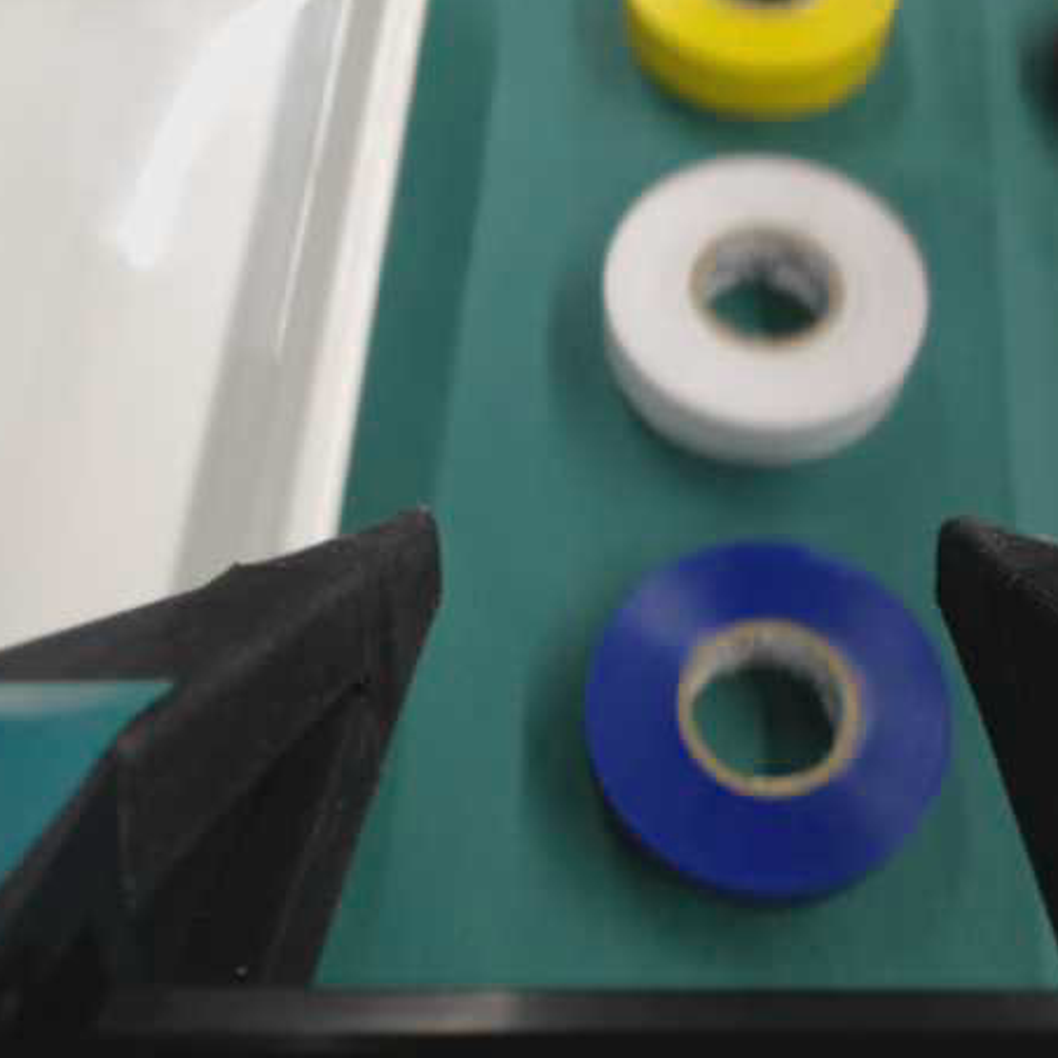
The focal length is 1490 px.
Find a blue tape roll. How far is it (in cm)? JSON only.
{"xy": [801, 834], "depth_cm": 28.9}
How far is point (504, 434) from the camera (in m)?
0.348
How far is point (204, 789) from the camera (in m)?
0.106
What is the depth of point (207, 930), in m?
0.126
